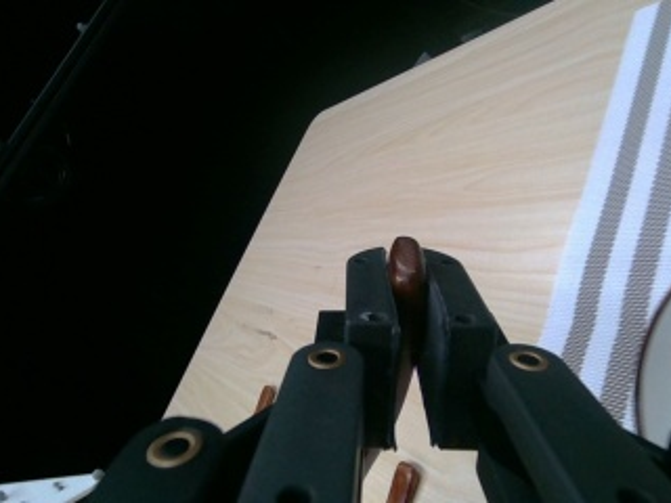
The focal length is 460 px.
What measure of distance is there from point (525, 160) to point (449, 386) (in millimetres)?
273

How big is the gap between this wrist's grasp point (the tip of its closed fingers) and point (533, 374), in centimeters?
5.2

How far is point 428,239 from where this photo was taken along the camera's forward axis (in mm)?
348

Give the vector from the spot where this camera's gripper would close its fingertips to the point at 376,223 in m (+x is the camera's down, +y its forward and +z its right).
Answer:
(-0.033, 0.308, 0.025)

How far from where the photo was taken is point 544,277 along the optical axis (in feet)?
0.825

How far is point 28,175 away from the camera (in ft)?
3.288

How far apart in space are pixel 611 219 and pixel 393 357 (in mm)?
214

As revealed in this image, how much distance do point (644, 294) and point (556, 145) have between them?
125mm

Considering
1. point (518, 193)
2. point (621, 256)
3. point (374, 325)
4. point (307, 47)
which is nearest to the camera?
point (374, 325)

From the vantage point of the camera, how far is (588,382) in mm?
205

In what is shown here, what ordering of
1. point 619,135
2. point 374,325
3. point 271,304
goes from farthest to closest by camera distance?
point 271,304, point 619,135, point 374,325

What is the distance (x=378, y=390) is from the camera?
0.076 metres

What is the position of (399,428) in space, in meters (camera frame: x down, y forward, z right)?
(0.110, 0.282, 0.040)

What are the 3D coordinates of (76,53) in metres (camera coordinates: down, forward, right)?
(-0.428, 0.999, -0.558)

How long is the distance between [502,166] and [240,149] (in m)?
1.032

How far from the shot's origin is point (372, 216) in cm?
43.2

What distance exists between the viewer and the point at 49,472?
108.4cm

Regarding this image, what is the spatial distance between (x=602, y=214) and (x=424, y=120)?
0.236 metres

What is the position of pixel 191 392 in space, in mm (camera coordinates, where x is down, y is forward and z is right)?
(174, 567, -176)

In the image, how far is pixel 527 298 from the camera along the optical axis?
0.831 ft

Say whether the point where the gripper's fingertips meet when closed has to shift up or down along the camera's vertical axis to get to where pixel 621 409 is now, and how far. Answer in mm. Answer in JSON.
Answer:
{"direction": "down", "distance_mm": 61}

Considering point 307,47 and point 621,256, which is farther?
point 307,47

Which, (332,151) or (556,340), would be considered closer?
(556,340)

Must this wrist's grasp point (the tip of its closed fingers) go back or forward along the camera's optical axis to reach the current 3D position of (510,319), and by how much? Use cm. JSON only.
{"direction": "forward", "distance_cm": 14.4}

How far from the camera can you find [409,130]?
454mm

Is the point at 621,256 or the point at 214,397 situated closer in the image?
the point at 621,256

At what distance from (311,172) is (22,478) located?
1.005 metres
